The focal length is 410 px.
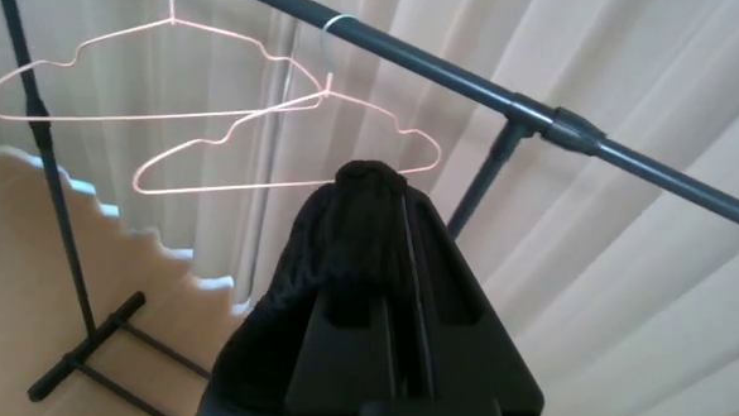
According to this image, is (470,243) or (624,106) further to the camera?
(470,243)

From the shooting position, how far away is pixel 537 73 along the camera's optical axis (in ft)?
2.455

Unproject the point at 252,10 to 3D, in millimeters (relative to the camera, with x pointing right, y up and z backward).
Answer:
(-251, 422, -876)

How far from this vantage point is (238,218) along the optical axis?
1.279m

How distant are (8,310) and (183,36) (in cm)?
102.6

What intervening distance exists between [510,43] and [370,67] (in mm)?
272

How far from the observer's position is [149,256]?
1513 mm

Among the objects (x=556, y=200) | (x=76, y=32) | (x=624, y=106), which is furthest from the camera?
(x=76, y=32)

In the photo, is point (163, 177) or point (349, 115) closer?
point (349, 115)

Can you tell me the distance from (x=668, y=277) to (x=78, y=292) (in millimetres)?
1426

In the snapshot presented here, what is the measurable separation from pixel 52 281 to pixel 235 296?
603mm

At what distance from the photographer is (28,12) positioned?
44.08 inches

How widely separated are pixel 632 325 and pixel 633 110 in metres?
0.542

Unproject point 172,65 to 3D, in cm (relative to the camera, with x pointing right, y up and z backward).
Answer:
(-49.7, 36.0, -102.3)

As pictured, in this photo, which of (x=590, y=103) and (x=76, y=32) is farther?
(x=76, y=32)

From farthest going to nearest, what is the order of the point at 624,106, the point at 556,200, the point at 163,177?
the point at 163,177 → the point at 556,200 → the point at 624,106

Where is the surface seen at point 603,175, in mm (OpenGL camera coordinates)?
(454, 63, -808)

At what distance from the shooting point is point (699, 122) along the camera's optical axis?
70.0cm

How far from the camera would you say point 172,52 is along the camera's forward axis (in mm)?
1001

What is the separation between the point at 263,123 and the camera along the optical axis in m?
0.980

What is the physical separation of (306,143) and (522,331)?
76.4 centimetres

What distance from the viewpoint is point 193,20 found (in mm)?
934

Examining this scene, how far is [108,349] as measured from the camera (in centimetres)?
123.5
